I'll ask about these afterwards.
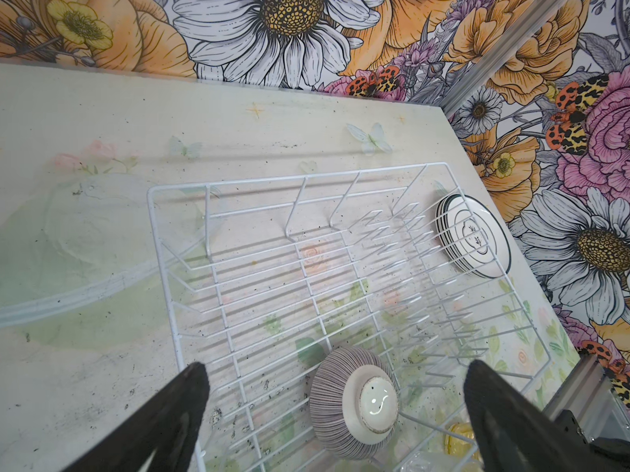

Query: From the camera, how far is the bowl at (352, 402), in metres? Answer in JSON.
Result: {"value_m": 0.280}
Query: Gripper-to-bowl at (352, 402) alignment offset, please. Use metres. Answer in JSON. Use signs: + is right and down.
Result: {"right_m": 0.017, "down_m": 0.192}
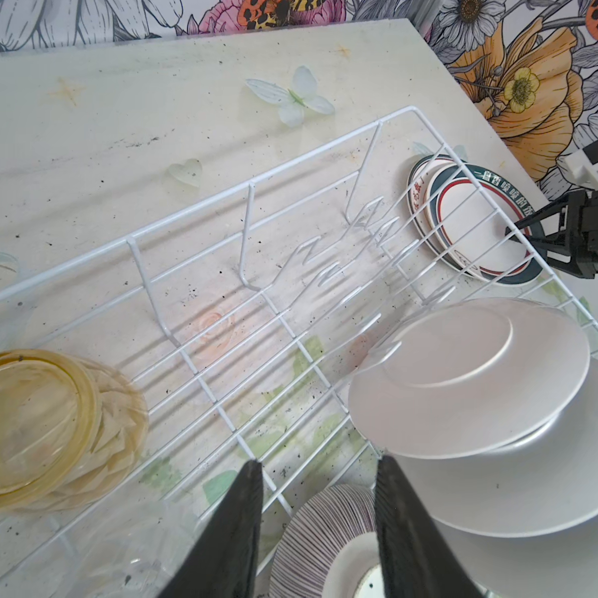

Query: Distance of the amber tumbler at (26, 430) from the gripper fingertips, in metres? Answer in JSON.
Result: {"value_m": 0.139}
